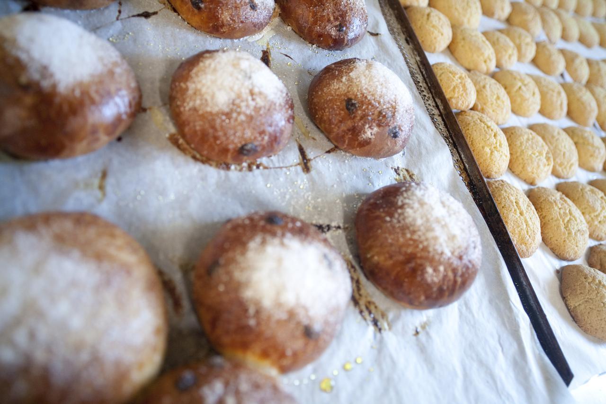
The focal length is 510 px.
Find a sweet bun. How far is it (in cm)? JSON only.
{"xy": [270, 291], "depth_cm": 28.5}
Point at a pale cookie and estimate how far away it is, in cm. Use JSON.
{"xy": [517, 216], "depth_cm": 43.3}
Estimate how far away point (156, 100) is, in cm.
34.8
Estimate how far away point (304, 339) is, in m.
0.291
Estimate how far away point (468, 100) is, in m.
0.479
